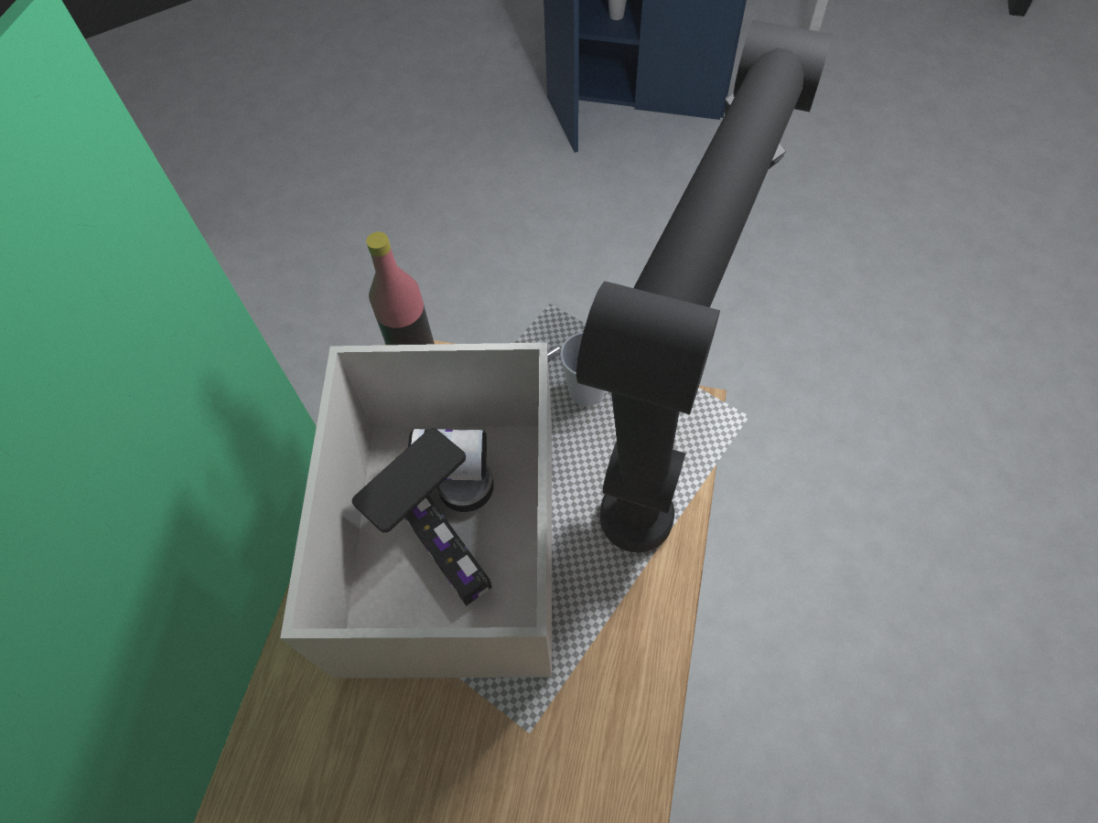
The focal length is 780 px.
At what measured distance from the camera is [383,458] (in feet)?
4.05

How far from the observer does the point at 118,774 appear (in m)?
1.29

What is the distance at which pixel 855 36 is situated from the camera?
110.78 inches

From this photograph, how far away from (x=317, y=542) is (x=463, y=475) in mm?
234

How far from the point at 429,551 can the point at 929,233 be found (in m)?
1.93

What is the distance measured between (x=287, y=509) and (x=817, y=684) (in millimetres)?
1229

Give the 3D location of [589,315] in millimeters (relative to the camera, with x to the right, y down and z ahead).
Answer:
(30, -71, 572)

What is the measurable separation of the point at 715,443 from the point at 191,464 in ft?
2.90

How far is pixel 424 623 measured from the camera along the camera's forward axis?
1.10 metres

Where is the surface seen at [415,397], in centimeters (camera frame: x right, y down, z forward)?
(-20.1, -2.1, 117.9)

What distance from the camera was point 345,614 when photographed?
1098 mm

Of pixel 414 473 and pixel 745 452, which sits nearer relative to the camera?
pixel 414 473

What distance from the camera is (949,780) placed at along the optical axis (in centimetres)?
160.7

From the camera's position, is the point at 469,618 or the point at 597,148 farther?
the point at 597,148

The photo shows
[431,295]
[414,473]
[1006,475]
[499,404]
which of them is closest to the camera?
[414,473]

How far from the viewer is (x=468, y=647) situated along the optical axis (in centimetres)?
91.9

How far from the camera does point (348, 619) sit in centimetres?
110.8
